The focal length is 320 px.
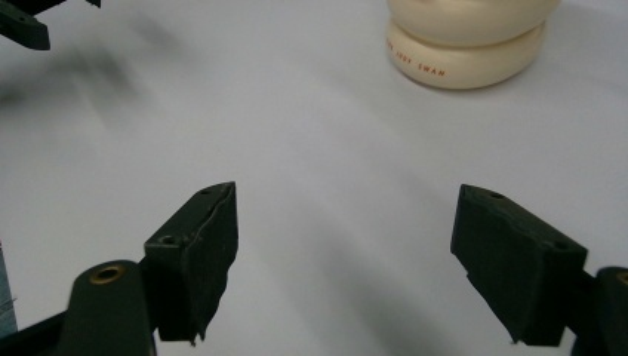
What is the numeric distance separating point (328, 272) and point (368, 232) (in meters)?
0.03

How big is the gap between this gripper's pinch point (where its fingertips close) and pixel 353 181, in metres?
0.08

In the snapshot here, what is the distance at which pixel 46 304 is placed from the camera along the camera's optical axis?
189 millimetres

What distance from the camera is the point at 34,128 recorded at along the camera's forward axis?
0.29 m

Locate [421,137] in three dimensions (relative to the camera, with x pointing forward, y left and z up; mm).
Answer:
(202, -68, 26)

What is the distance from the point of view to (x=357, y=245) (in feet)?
0.56

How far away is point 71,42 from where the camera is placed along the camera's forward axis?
37.7cm

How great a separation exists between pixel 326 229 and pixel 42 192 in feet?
0.74

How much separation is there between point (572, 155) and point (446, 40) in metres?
0.09

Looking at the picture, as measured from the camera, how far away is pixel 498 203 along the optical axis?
0.272 ft

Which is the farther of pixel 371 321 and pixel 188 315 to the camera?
pixel 371 321

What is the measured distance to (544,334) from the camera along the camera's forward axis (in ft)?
0.23

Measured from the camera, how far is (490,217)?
0.08 metres

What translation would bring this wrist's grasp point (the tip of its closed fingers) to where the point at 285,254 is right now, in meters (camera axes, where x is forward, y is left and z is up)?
(0.064, 0.024, -0.035)

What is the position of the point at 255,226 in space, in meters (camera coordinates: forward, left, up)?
(0.190, 0.034, -0.028)

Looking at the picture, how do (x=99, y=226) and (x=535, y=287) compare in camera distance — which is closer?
(x=535, y=287)

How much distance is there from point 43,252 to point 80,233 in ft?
0.08

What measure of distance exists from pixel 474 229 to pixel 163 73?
306 mm

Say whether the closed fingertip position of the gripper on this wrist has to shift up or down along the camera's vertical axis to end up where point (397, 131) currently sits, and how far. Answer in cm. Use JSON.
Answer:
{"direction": "up", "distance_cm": 3.7}

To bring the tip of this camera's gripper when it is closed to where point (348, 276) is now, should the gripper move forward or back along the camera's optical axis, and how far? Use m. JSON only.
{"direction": "forward", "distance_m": 0.050}

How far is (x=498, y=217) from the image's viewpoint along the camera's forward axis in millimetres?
78

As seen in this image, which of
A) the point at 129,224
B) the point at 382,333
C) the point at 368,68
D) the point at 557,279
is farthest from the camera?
the point at 368,68

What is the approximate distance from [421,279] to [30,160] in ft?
1.04

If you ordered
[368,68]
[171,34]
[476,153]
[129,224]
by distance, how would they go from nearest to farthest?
[476,153], [129,224], [368,68], [171,34]

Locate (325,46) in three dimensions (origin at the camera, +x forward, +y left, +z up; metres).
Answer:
(0.274, -0.010, 0.112)

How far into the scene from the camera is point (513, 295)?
0.07 m

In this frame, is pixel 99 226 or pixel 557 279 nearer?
pixel 557 279
